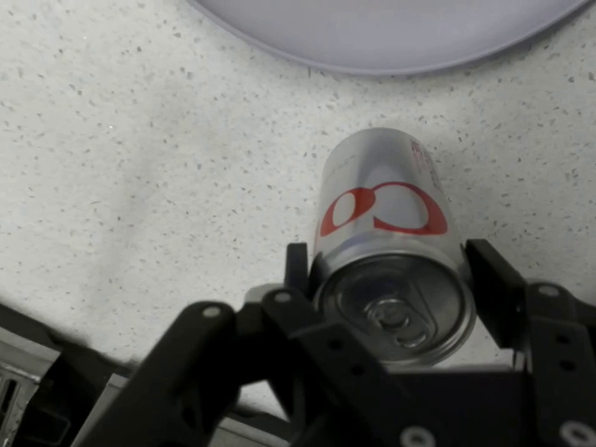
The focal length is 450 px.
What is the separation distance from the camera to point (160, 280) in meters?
0.302

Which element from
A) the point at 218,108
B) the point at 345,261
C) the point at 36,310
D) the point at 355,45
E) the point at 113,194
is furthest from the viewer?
the point at 36,310

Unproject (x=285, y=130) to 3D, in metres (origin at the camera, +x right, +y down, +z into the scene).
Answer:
(-0.007, -0.050, 0.243)

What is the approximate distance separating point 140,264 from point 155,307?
37 mm

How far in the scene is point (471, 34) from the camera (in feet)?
0.664

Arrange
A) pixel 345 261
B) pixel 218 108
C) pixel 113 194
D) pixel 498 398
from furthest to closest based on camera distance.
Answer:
1. pixel 113 194
2. pixel 218 108
3. pixel 345 261
4. pixel 498 398

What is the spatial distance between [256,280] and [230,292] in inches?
0.82

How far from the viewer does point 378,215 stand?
0.506 feet

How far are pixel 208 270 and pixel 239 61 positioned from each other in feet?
0.442

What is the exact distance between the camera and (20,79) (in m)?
0.234

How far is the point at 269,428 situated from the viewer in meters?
0.353

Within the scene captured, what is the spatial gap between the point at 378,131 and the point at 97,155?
0.156m

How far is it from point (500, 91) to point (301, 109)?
10.2 cm

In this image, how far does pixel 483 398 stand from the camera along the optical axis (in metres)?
0.086

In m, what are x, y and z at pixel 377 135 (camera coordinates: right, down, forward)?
(0.037, -0.042, 0.213)

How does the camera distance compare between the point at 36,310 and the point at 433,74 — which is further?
the point at 36,310

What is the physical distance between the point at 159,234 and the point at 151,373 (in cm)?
19.8

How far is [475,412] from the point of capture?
0.083 m

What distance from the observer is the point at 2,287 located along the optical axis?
31.0 centimetres

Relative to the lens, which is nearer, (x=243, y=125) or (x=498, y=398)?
(x=498, y=398)

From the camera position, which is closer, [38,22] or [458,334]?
[458,334]

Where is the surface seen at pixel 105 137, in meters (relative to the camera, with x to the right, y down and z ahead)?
(-0.106, -0.047, 0.250)

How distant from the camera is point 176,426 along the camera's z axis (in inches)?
3.20
